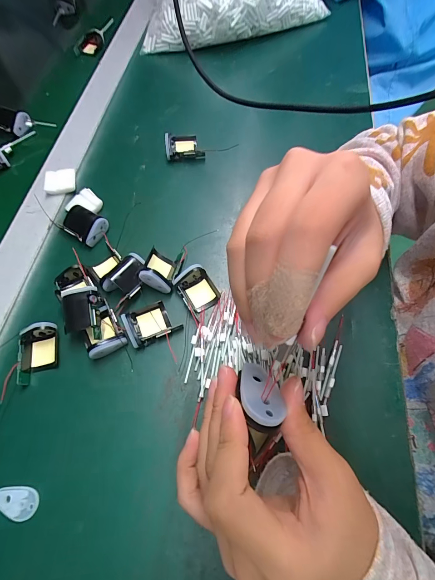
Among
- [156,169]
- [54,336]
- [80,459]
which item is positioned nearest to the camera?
[80,459]

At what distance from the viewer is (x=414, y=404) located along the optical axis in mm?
275

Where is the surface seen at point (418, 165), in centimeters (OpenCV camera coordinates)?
(16.8, -10.4, 24.5)

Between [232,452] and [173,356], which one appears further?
[173,356]

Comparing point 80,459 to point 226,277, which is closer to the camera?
point 80,459

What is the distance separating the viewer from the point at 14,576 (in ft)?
0.720

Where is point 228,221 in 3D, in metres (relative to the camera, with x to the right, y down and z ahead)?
(0.013, -0.083, 0.358)

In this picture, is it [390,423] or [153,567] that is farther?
[390,423]

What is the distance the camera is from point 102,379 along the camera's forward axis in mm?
278

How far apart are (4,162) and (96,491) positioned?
0.422 meters

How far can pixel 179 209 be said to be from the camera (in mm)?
365

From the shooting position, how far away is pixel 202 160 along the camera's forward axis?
405 mm

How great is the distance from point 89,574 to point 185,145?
0.462 meters

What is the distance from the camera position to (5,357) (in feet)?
0.927

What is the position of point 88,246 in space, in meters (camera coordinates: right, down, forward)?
(-0.149, -0.050, 0.339)

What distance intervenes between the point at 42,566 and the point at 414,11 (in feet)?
3.547

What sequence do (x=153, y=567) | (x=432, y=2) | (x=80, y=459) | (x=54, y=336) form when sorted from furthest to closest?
(x=432, y=2) → (x=54, y=336) → (x=80, y=459) → (x=153, y=567)

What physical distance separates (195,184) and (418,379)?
0.331 meters

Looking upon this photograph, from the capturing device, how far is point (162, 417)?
26.6cm

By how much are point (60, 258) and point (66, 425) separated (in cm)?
17.4

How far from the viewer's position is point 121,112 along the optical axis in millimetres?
444

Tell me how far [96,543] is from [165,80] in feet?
2.087

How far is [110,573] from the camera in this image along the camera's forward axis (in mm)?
220
